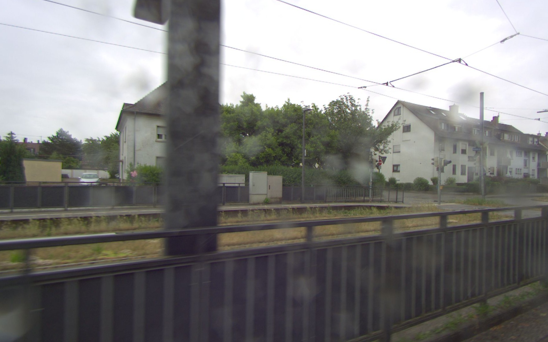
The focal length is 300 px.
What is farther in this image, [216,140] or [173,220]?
[173,220]

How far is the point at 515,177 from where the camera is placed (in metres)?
42.0

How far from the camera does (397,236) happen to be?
7.70 meters

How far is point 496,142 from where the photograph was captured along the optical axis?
154 feet

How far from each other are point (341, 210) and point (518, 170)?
53.4 meters

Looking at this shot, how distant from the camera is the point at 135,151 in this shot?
2809 centimetres

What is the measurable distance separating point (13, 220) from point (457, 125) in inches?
1910

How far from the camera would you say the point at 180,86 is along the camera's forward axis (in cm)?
157

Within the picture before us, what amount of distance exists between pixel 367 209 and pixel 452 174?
28.4m

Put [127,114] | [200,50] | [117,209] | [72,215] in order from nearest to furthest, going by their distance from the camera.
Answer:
[200,50], [72,215], [117,209], [127,114]

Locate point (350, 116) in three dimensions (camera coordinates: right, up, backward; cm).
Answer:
(668, 451, -2637)

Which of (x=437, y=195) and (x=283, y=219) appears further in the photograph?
(x=437, y=195)

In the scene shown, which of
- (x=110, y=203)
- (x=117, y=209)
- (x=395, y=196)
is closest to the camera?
(x=117, y=209)

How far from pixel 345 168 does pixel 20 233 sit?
70.8 feet

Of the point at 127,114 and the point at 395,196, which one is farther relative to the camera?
the point at 127,114

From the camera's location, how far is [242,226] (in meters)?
8.74

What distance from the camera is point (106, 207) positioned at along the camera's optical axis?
981cm

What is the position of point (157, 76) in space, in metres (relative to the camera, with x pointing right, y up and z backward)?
(-0.56, 0.44, -1.46)

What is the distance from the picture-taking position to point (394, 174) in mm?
44332

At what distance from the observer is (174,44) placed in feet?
5.23

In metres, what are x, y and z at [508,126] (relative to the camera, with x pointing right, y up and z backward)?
(43.92, 7.95, -56.68)

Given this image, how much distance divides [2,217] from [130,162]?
17.2 m

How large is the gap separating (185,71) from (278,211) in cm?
1042
